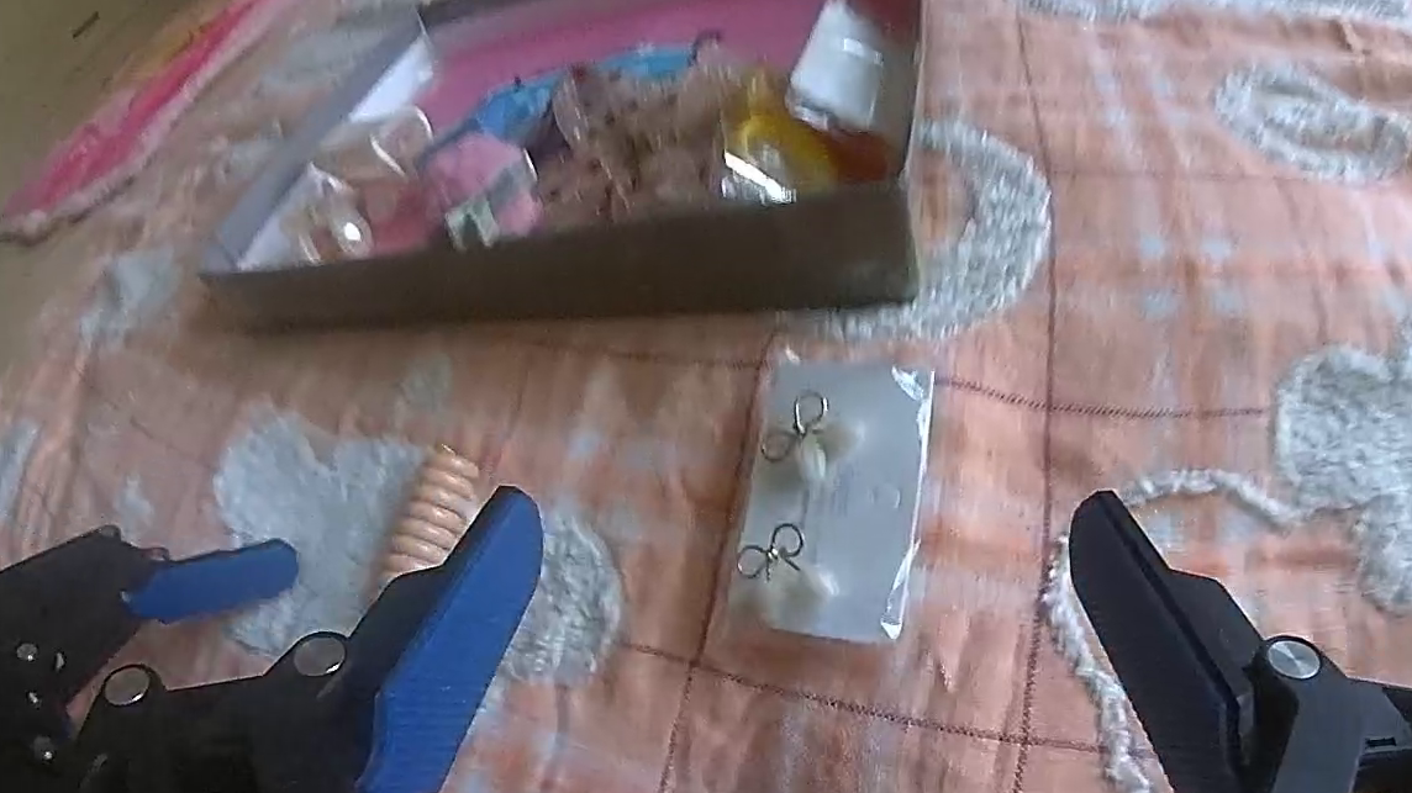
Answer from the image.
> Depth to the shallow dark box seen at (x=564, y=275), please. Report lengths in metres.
0.213
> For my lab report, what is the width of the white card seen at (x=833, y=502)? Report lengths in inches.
1.6
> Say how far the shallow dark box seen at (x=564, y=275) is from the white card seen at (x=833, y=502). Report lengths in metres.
0.106
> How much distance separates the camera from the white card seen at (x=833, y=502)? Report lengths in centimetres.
16.1
